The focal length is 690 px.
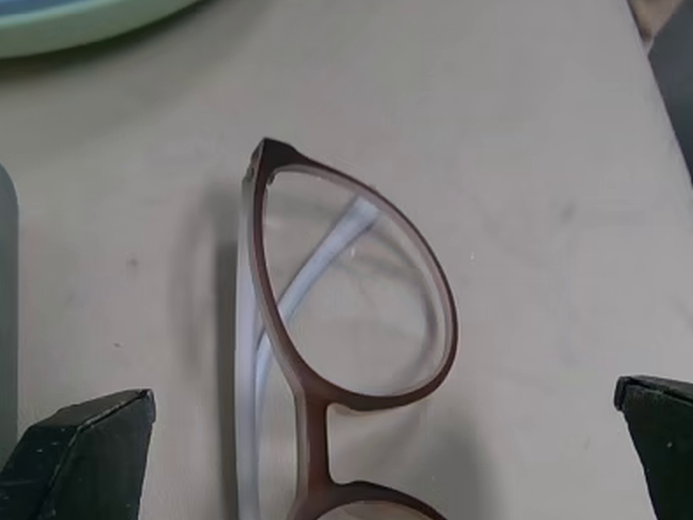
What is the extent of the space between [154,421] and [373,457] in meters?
0.04

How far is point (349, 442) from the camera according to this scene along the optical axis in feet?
0.41

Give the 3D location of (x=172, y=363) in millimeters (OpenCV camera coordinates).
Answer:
(-34, 20, 131)

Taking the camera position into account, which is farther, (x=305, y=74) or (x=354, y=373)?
(x=305, y=74)

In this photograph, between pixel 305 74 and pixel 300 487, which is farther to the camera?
pixel 305 74

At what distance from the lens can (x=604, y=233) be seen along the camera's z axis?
0.501 feet

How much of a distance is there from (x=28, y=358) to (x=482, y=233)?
9.6cm

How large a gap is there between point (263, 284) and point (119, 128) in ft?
0.17

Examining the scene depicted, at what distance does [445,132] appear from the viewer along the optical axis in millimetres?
162

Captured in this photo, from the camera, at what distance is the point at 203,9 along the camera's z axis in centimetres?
17.5

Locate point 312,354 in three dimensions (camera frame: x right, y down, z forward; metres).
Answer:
(-0.007, 0.019, 0.134)

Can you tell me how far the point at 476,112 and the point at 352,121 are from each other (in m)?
0.03

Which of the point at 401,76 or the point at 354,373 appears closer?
the point at 354,373

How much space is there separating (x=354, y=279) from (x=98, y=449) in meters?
0.07

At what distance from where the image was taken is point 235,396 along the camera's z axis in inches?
5.09

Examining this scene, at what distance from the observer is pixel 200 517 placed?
0.12 meters

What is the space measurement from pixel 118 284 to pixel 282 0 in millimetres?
85

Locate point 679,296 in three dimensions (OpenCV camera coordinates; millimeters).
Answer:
(70, 8, 148)

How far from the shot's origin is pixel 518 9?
0.18 m

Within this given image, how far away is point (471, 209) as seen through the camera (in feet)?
0.50

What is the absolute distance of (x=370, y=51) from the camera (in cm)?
17.1
